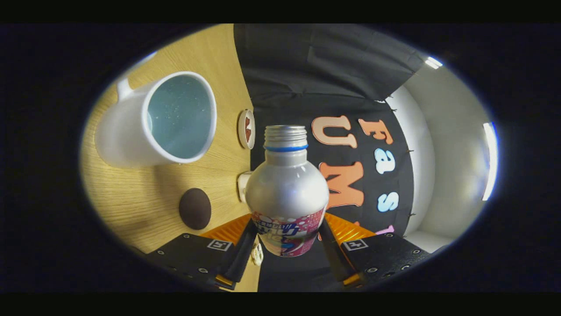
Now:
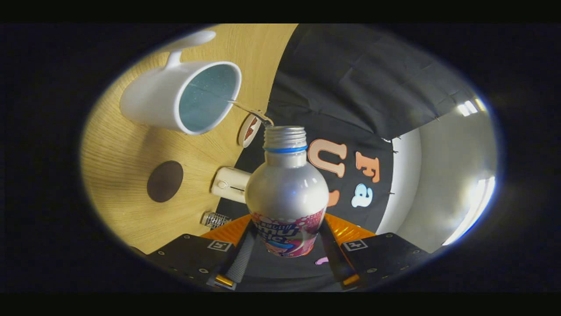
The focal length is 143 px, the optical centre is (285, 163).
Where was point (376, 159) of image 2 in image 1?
[380, 122]
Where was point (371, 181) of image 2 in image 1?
[386, 143]
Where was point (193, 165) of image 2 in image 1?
[212, 185]
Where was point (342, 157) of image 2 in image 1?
[348, 128]
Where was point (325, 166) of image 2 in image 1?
[335, 142]
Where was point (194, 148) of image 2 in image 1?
[204, 171]
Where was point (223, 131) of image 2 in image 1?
[223, 142]
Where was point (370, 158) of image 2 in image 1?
[373, 121]
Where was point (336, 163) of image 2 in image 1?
[345, 136]
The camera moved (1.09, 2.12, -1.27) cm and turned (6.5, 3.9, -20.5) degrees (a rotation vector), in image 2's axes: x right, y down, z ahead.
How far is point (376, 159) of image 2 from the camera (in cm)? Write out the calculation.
Same point in image 1: (380, 122)
Lens distortion: too large to triangulate
Depth ≈ 95.3 cm
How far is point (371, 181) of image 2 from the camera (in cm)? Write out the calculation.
Same point in image 1: (386, 143)
Lens distortion: too large to triangulate
Depth ≈ 92.3 cm
